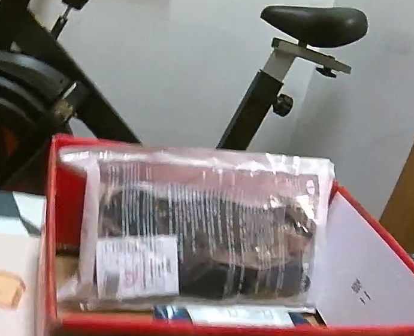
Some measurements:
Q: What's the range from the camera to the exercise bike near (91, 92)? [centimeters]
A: About 93.2 cm
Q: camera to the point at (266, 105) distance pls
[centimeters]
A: About 99.7 cm
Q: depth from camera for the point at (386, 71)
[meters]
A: About 0.996 m
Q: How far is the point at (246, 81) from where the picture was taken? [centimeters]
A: About 130.6 cm
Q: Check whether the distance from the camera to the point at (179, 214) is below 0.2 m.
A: No
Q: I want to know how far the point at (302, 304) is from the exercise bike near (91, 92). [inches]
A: About 26.7 in
